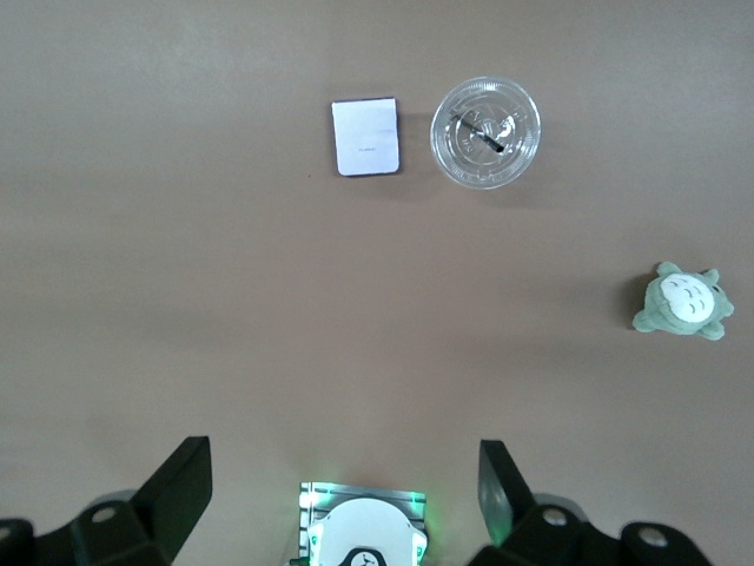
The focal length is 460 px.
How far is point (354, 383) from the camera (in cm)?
65.3
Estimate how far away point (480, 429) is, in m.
0.664
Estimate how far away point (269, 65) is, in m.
0.536
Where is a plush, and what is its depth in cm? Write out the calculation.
Location: (685, 303)
Endpoints: (646, 296), (732, 306)
Size in the image = √((732 - 646)² + (306 - 296)²) = 87 px
Real size ≈ 10.8 cm
Depth = focal length × real size / size in the image = 460 × 10.8 / 87 = 57.1 cm
